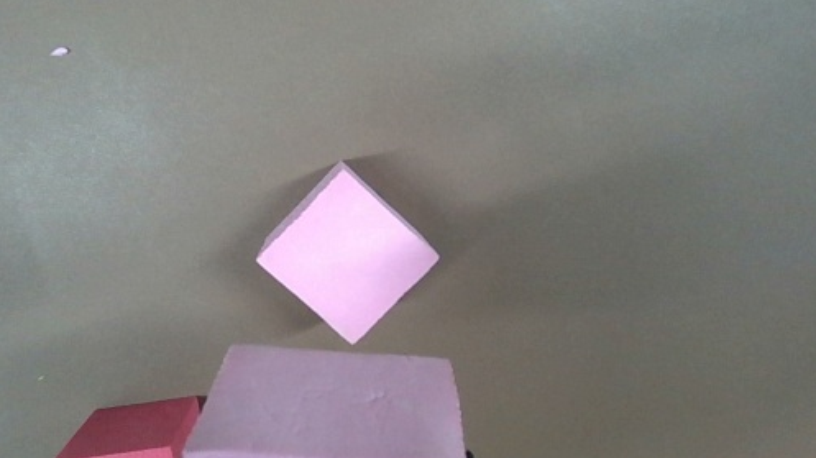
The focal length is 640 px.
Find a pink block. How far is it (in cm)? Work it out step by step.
Location: (343, 251)
Edges: (304, 300), (390, 208)
Apparent size = √((390 - 304)² + (300 - 208)²) = 126 px
Physical size ≈ 5.9 cm
Depth = focal length × physical size / apparent size = 640 × 5.9 / 126 = 30.0 cm
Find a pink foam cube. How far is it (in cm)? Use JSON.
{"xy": [325, 457], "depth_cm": 12.8}
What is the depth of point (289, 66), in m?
0.333
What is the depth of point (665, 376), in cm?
38.7
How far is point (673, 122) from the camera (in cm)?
35.3
